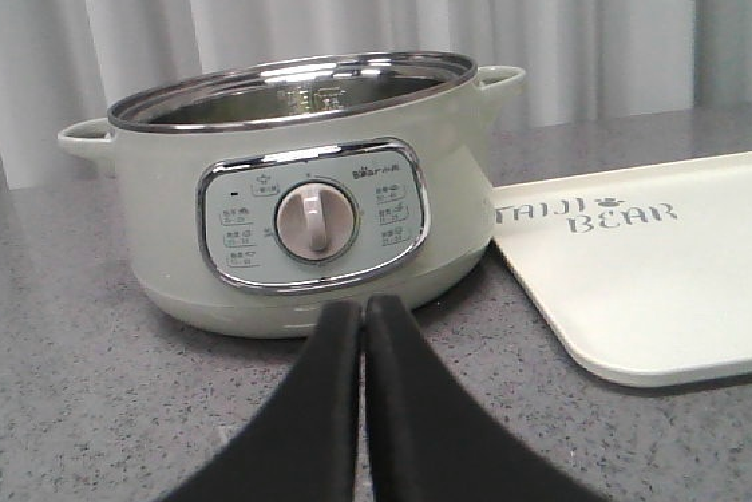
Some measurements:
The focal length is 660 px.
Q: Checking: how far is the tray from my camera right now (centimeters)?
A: 39.7 centimetres
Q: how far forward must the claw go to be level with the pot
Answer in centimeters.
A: 19.8 centimetres
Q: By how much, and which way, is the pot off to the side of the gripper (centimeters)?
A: Left: 3.0 centimetres
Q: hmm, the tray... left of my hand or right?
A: Right
